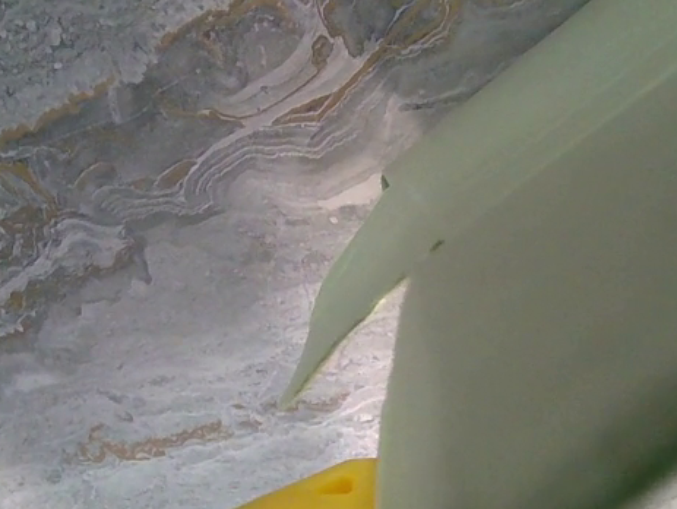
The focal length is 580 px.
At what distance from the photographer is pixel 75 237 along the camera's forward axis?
0.695 ft

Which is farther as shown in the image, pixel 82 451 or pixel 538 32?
pixel 82 451

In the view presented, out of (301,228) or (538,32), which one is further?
(301,228)

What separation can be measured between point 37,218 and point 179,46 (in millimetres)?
81

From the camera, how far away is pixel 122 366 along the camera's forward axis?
0.230m

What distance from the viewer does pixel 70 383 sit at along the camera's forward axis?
0.233m

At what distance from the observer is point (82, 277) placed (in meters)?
0.217

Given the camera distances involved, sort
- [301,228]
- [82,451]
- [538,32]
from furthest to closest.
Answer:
[82,451] > [301,228] > [538,32]

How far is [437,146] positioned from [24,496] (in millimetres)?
232

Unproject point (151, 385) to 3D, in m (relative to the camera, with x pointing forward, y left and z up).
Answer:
(0.233, 0.075, -0.053)

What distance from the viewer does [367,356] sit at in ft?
0.741

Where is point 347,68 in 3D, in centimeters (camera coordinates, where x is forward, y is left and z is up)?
(19.0, -0.3, 6.1)

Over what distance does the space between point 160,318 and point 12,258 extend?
2.24 inches

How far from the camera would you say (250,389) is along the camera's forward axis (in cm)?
23.2

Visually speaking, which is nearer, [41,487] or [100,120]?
[100,120]

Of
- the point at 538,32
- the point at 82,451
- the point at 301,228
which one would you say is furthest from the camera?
the point at 82,451

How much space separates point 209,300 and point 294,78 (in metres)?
0.087

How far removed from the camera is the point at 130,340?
0.740ft

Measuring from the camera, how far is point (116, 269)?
21.6 centimetres

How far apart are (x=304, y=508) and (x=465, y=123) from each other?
139 millimetres

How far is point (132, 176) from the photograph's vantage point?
20.4 cm

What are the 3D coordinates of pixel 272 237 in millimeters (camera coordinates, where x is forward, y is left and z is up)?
(210, 24, 6)
